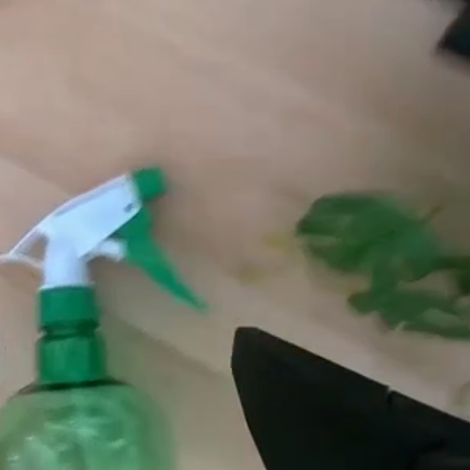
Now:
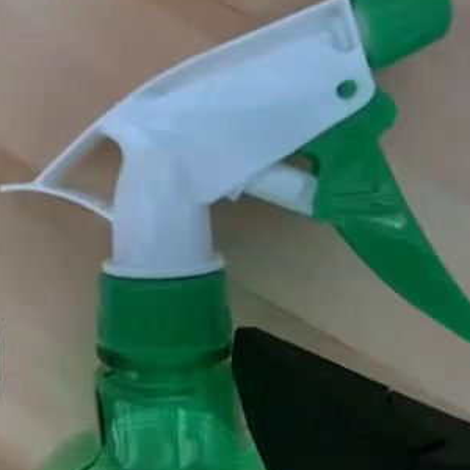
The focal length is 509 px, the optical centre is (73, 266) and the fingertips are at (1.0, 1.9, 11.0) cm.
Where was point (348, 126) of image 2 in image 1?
[132, 223]
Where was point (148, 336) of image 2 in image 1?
[60, 313]
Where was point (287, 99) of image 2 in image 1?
[112, 214]
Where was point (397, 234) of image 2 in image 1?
[159, 263]
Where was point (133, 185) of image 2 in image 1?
[52, 250]
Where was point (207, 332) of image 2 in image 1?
[83, 310]
